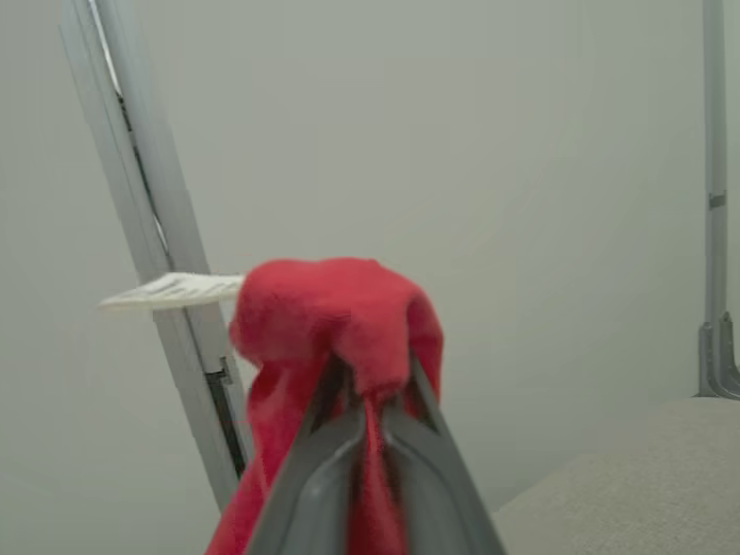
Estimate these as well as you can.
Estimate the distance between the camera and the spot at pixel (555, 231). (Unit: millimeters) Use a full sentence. Measured from the camera, the spot at pixel (555, 231) is 826 millimeters away.
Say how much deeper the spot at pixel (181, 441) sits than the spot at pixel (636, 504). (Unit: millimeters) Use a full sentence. From the camera, the spot at pixel (181, 441) is more distant than the spot at pixel (636, 504) by 145 millimeters.
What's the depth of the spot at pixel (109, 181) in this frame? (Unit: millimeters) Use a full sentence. The range from the camera to the spot at pixel (109, 181) is 508 millimeters.
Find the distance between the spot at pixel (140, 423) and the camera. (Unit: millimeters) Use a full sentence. The spot at pixel (140, 423) appears at a camera distance of 534 millimeters.
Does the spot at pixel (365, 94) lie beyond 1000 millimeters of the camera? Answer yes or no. No.
